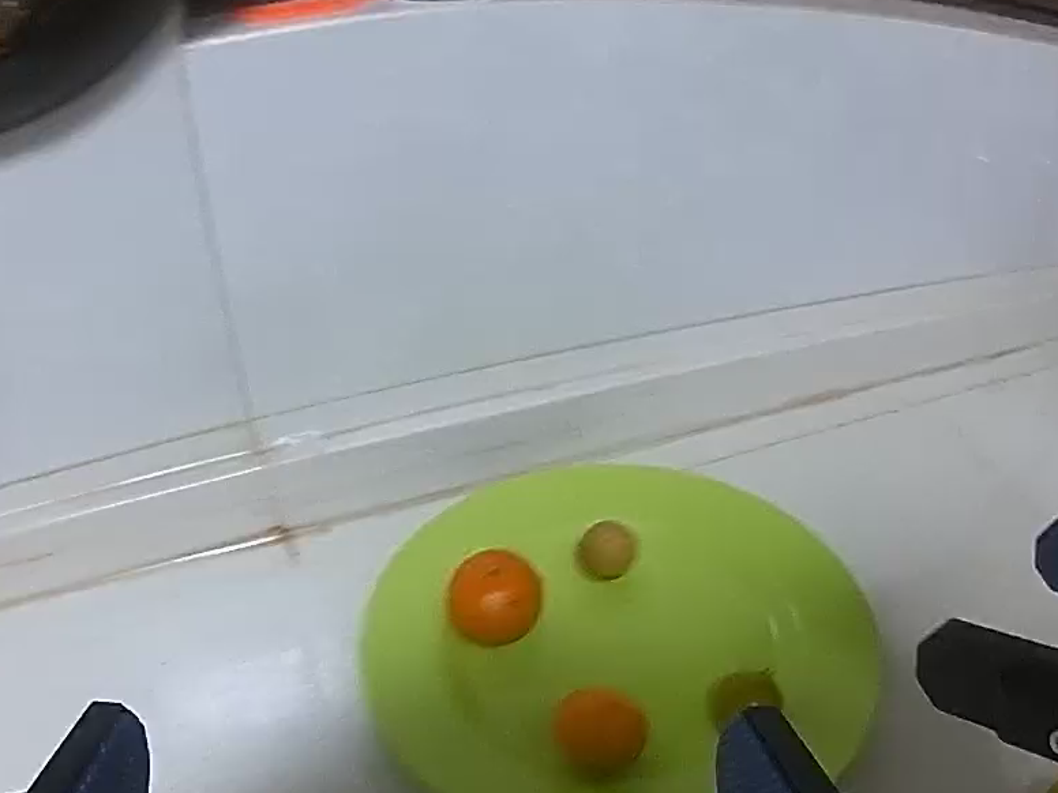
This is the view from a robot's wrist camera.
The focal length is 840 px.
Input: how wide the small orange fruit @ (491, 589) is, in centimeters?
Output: 3.9 cm
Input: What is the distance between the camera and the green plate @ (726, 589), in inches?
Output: 14.4 in
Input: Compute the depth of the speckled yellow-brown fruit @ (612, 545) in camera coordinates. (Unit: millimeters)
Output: 367 mm
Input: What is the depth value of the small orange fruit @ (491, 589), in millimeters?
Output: 341 mm
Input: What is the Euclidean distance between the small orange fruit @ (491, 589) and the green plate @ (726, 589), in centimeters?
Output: 11.3 cm
